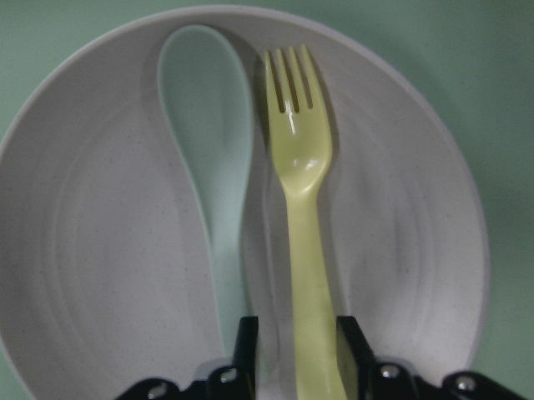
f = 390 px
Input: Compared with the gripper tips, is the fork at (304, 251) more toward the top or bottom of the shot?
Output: top
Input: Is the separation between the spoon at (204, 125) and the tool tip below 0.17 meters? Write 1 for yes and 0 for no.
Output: 1
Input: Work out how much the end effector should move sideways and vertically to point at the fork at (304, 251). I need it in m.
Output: 0.003 meters to the right, then 0.037 meters up
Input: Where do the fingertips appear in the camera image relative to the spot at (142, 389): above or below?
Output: above
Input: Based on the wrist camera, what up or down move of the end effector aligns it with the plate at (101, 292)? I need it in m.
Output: 0.013 meters up
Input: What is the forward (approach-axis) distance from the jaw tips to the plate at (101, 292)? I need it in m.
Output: 0.020 meters
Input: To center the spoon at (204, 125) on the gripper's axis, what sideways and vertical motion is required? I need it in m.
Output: 0.038 meters to the left, then 0.089 meters up
